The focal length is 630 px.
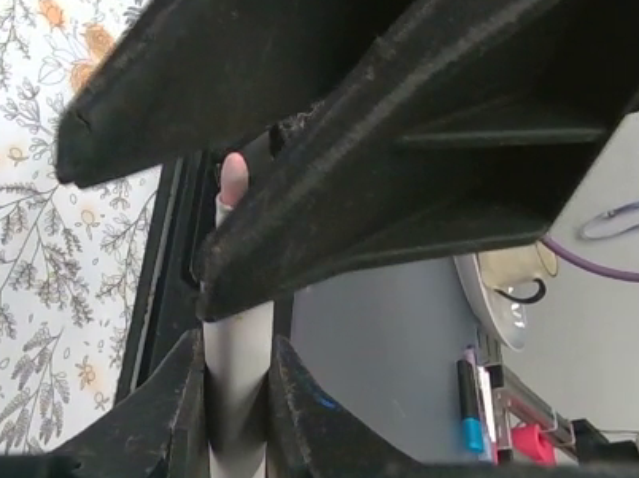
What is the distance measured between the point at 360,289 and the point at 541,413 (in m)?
0.409

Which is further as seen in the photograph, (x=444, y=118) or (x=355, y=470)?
(x=444, y=118)

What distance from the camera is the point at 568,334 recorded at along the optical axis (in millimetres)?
2191

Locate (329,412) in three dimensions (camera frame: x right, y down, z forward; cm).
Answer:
(0.1, 2.6, 9.4)

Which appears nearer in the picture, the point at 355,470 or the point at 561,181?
the point at 355,470

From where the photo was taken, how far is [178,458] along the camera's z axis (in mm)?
74

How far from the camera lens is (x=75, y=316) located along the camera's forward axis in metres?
0.332

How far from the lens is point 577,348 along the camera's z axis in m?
2.159

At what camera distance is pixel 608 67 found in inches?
4.47

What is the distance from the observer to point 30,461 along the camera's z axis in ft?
0.105

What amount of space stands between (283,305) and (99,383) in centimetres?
19.2

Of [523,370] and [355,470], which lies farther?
[523,370]

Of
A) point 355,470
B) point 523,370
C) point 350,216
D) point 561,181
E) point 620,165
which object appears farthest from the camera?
point 620,165

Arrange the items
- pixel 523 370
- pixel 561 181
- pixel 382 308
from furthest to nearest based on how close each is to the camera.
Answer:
pixel 523 370
pixel 382 308
pixel 561 181

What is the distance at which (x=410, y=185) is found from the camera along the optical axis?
10.6cm

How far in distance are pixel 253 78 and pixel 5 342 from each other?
240mm

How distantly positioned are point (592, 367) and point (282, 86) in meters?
2.236

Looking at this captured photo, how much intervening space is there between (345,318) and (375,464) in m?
0.502

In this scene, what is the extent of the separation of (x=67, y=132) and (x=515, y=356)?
0.908m

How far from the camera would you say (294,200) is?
0.083 meters

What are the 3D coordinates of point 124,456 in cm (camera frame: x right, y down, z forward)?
(-2.4, 2.7, 7.2)

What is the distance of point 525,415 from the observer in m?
0.850

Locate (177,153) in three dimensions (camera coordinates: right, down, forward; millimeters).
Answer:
(-26, -16, 113)
